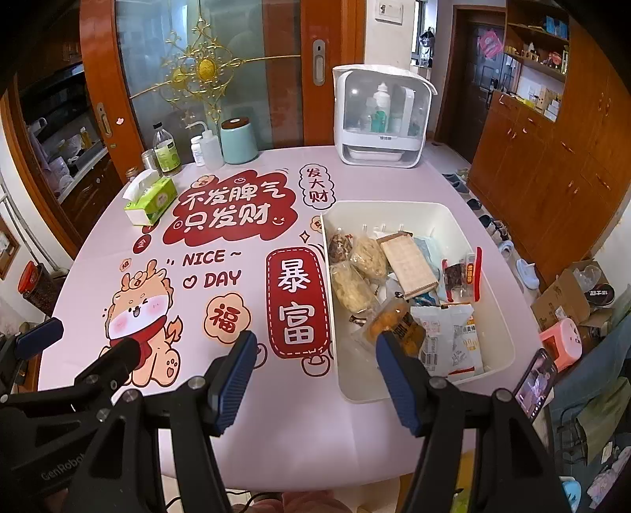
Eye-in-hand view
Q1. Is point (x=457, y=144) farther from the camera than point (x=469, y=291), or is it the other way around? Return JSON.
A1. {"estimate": "point (x=457, y=144)"}

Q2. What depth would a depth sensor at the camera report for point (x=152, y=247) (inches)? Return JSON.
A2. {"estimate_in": 18.2}

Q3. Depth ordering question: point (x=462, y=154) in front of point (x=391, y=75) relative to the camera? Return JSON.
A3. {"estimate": false}

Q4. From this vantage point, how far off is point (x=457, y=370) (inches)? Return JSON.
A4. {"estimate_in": 10.3}

